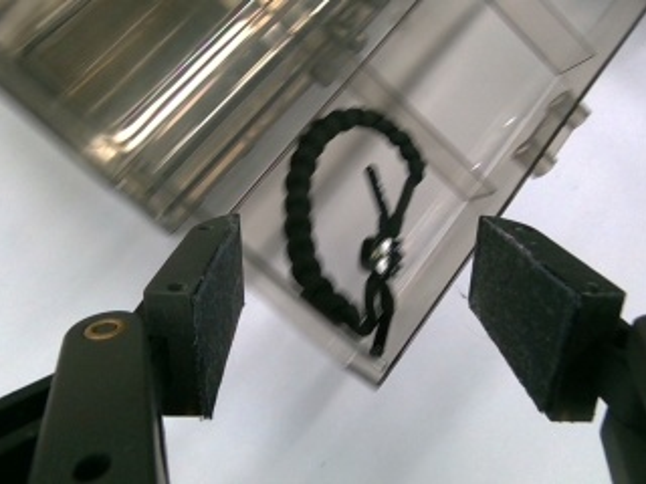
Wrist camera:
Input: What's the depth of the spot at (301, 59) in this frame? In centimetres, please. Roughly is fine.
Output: Its depth is about 23 centimetres.
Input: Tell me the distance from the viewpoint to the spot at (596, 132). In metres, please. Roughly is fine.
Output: That's 0.26 metres.
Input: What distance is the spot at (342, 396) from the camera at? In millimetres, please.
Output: The spot at (342, 396) sits about 217 millimetres away.
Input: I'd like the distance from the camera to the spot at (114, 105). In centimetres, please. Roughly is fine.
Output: It's roughly 21 centimetres from the lens.
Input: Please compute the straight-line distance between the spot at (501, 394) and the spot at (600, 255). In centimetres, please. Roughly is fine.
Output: About 10 centimetres, straight-line.
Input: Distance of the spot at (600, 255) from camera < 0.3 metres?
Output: yes
